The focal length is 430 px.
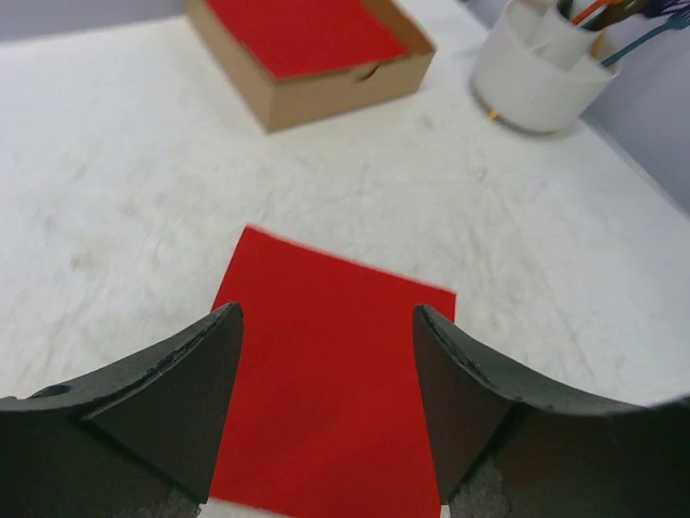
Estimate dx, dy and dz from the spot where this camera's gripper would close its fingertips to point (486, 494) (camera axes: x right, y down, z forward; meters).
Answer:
(0.031, 0.025, -0.073)

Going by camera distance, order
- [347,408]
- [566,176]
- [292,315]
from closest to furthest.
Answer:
[347,408]
[292,315]
[566,176]

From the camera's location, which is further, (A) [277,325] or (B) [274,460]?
(A) [277,325]

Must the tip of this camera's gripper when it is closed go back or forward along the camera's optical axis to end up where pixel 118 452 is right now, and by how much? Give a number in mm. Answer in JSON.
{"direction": "back", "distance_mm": 81}

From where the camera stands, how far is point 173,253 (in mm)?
343

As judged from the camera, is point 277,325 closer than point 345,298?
Yes

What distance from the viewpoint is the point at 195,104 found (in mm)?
425

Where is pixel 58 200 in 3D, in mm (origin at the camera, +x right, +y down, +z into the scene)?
(-231, -52, 342)

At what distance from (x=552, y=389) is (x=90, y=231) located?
0.36 metres

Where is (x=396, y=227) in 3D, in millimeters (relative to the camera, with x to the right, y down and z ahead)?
(52, -35, 410)

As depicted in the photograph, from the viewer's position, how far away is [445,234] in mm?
421

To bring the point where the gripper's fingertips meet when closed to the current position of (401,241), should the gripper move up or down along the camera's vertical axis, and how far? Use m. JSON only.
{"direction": "up", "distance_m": 0.039}

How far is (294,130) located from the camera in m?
0.44

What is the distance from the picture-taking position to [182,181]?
0.38m

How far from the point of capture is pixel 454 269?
0.40 meters

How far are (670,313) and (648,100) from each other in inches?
12.19

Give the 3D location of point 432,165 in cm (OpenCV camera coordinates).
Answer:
(9.8, -10.7, 46.3)

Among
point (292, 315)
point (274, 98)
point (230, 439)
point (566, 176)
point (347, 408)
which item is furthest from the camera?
point (566, 176)

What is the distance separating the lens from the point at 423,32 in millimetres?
475

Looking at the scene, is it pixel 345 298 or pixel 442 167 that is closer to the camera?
pixel 345 298

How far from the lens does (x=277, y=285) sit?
0.35 metres

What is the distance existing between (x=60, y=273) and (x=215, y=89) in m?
0.24

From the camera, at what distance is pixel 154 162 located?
0.38 meters

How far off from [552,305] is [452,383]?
1.177ft

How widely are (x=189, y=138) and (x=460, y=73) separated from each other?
0.37 meters

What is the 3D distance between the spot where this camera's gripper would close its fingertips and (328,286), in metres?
0.21

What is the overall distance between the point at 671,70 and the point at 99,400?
70.9 cm
